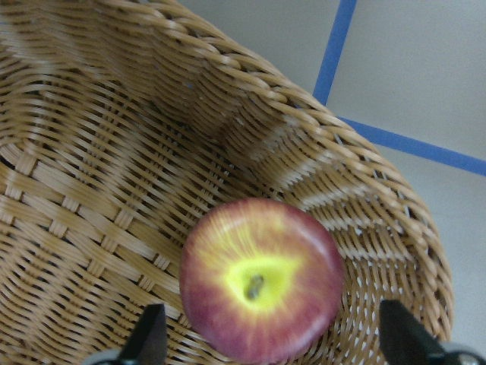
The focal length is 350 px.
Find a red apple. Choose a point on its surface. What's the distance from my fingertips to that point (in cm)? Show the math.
Where the fingertips would meet: at (270, 309), depth ≈ 16.0 cm
Red apple: at (262, 271), depth ≈ 16.6 cm
Ahead = object depth − fingertip depth = 16.6 − 16.0 = 0.6 cm
Right of the fingertips ≈ -0.3 cm
Down from the fingertips ≈ -1.6 cm
Total distance = √(ahead² + right² + down²) = √(0.6² + (-0.3)² + (-1.6)²) = 1.7 cm
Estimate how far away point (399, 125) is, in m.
0.23
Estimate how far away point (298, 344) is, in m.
0.17
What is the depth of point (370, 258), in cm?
19.5
